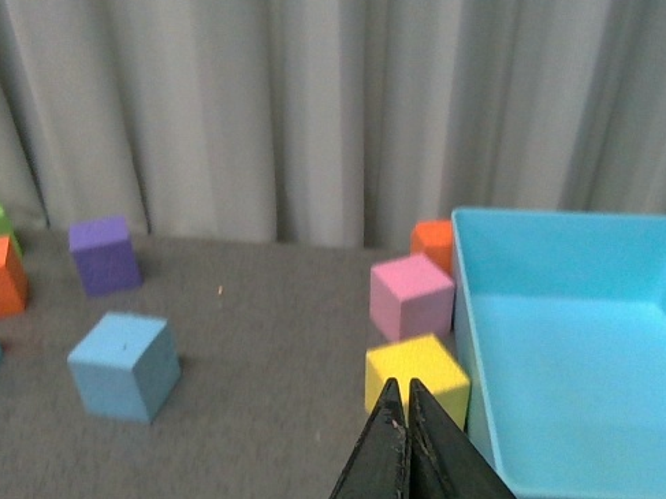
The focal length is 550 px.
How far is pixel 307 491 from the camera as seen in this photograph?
0.39 meters

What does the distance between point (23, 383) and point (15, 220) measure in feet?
1.08

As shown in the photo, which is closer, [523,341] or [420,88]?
[523,341]

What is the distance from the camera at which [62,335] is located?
54.5cm

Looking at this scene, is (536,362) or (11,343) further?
(11,343)

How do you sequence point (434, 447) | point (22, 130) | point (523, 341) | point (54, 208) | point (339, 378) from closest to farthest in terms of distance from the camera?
point (434, 447)
point (339, 378)
point (523, 341)
point (22, 130)
point (54, 208)

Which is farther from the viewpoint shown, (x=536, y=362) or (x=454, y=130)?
(x=454, y=130)

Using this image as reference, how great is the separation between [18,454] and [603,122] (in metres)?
0.69

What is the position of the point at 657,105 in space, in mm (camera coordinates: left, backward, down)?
(-365, -608, -162)

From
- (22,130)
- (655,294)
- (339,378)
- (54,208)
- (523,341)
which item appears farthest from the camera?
(54,208)

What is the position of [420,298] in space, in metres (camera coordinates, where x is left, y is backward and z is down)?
(-0.079, -0.489, 0.045)

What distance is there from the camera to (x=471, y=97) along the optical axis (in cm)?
61.7

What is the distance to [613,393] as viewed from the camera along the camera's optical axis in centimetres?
46.0

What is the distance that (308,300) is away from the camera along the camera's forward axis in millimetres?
591

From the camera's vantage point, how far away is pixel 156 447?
423 mm

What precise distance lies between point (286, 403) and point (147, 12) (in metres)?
0.43

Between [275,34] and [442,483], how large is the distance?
602 mm

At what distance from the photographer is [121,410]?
441 mm

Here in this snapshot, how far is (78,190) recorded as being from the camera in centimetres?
68.7

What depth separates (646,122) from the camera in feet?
2.05

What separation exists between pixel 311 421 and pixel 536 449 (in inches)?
7.05

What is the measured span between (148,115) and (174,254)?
0.17 m

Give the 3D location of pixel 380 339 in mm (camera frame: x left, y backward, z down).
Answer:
(-47, -531, 89)
